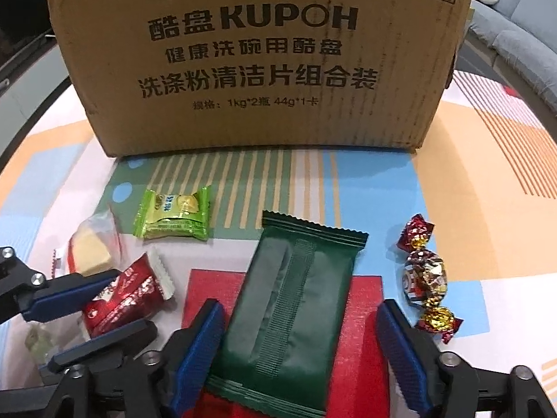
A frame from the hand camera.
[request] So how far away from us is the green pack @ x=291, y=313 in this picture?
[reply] 11.4 cm
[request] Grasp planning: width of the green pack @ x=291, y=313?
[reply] 4.6 cm
